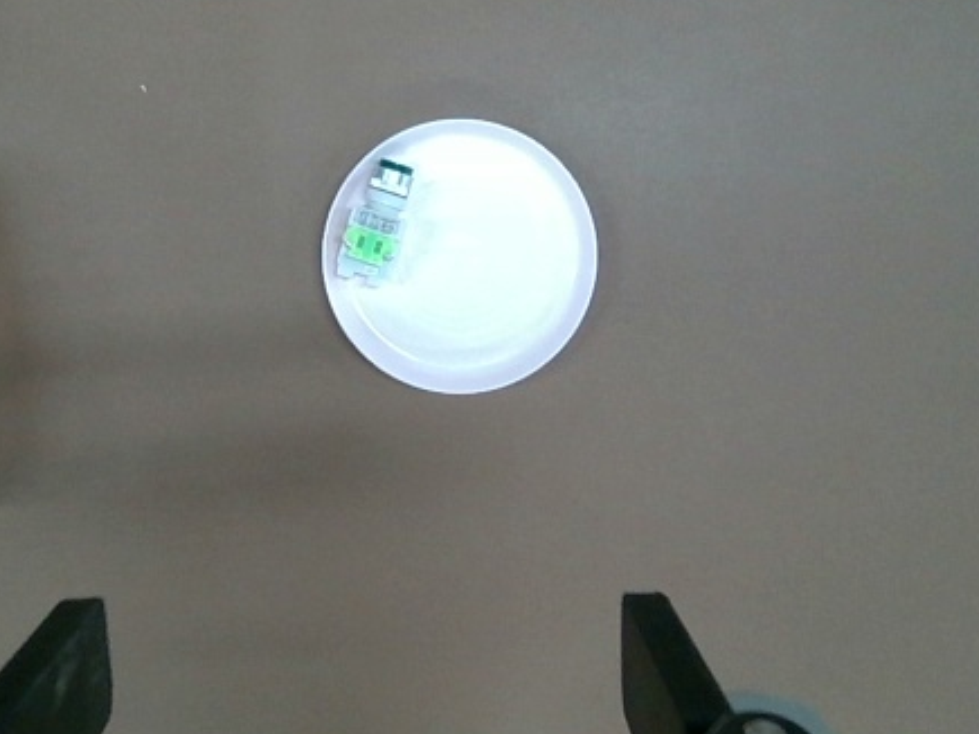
Measured from the fingertips in the gripper frame, the plate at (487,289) lies 2 inches to the right, 0 inches up and 17 inches forward.
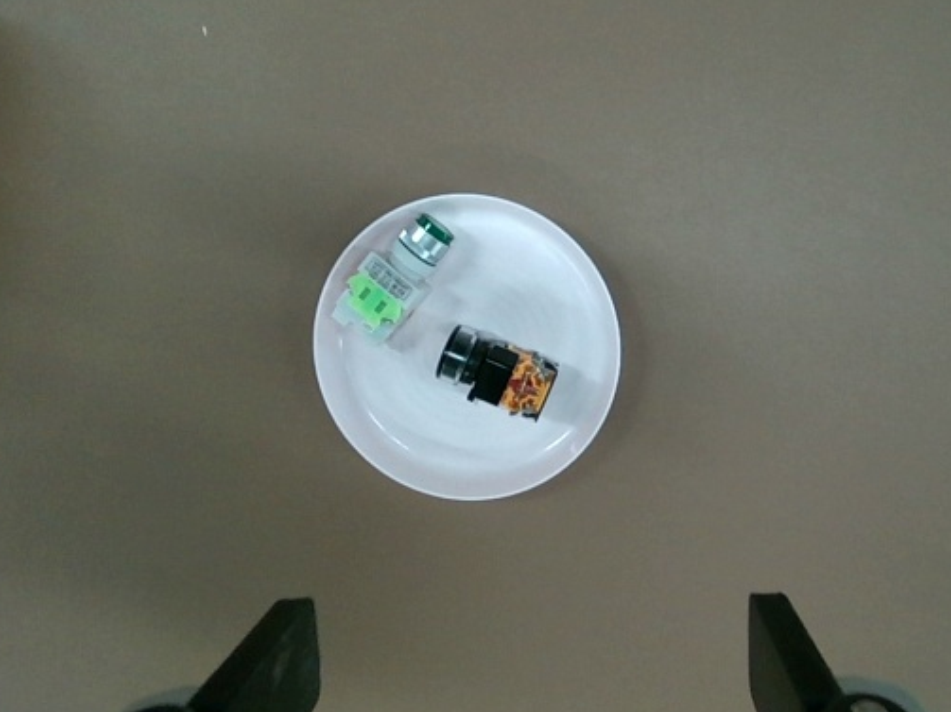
Measured from the fingertips in the gripper frame, the plate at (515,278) lies 1 inch to the left, 3 inches up and 11 inches forward.
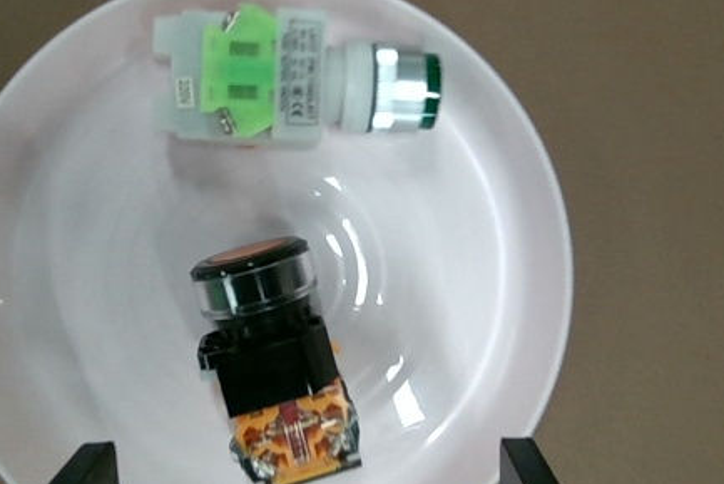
Measured from the fingertips in the gripper frame, the plate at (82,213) lies 3 inches to the left, 2 inches up and 2 inches forward.
